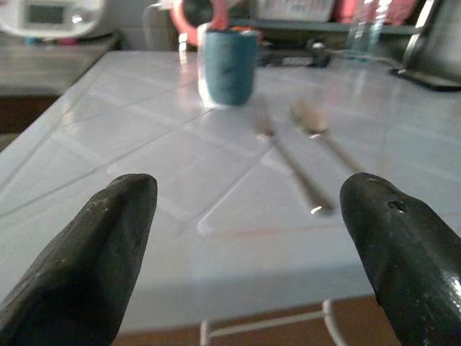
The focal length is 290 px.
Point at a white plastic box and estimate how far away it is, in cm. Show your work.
Position in the image: (282, 10)
Endpoints: (256, 11), (331, 11)
Apparent span = 331 − 256 = 75 px
Actual span ≈ 21.8 cm
Depth = focal length × actual span ÷ apparent span = 290 × 21.8 ÷ 75 = 84.3 cm
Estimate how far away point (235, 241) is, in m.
0.19
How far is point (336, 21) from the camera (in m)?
0.85
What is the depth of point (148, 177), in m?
0.10
